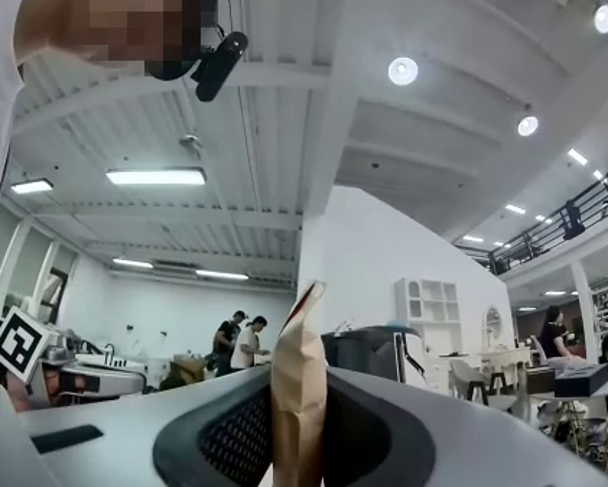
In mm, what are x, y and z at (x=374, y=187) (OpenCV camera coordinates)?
(2185, -1756, 6513)

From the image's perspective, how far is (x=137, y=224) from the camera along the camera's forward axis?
10.887 feet

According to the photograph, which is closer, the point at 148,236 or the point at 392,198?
the point at 148,236

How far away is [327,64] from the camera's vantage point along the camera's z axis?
1.284 m

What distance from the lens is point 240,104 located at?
1.569 meters

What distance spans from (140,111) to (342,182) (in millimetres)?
5468

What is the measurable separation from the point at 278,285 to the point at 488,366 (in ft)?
14.038

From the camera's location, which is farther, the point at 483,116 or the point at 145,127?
the point at 483,116

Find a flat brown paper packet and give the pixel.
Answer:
(299, 442)

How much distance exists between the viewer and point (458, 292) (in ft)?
10.082

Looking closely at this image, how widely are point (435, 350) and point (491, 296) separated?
168.5 cm

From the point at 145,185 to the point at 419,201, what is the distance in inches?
294.78

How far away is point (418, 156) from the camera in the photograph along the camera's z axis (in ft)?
18.656

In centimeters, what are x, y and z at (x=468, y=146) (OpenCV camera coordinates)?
(462.0, -277.8, 507.6)

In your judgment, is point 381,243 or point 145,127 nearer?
point 145,127

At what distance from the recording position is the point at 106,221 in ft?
10.523

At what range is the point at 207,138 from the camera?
1849mm

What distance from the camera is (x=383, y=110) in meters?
4.657
